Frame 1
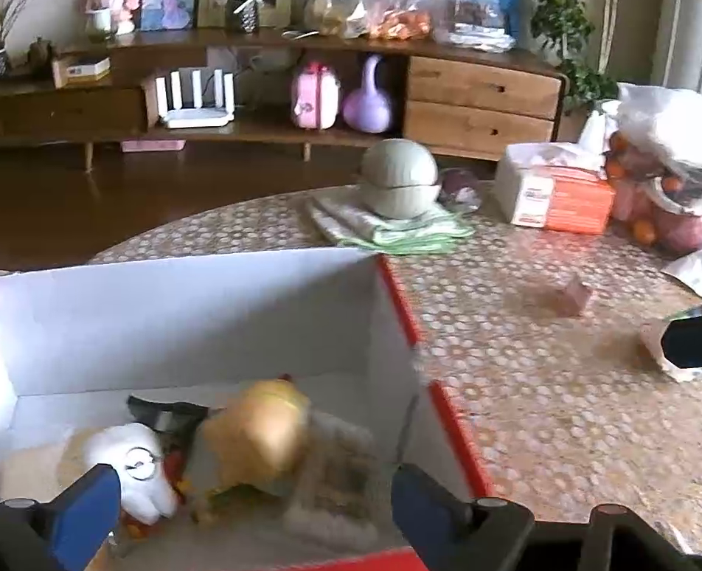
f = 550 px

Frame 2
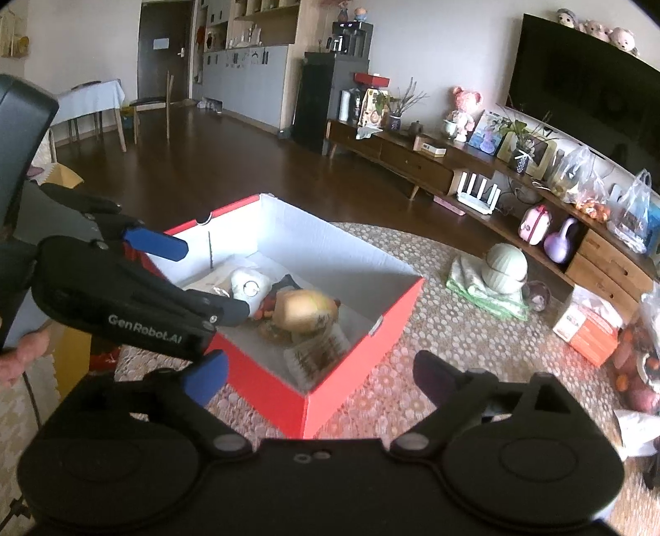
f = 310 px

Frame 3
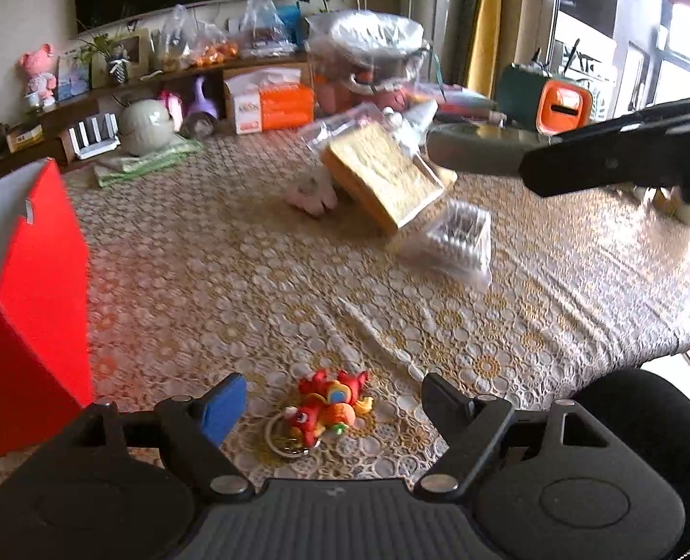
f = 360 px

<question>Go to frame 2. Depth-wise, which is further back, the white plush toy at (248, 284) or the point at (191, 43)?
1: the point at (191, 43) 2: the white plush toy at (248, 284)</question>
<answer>1: the point at (191, 43)</answer>
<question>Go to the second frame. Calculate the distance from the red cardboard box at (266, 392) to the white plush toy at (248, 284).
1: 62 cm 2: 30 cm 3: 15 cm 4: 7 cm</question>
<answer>3: 15 cm</answer>
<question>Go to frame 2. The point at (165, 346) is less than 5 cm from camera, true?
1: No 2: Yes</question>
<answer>1: No</answer>
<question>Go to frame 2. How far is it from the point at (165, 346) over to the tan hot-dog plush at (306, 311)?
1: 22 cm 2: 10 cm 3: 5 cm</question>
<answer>1: 22 cm</answer>
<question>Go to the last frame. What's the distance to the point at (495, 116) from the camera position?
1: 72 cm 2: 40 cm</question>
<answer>1: 72 cm</answer>
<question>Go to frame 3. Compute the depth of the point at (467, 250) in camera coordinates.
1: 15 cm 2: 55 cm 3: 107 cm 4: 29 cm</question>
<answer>4: 29 cm</answer>
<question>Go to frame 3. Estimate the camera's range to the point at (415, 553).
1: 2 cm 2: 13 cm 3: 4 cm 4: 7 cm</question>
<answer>3: 4 cm</answer>
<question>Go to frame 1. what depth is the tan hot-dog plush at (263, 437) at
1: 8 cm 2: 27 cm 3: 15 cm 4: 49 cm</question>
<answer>2: 27 cm</answer>
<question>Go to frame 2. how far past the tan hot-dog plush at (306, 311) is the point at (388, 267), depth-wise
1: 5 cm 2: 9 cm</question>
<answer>1: 5 cm</answer>
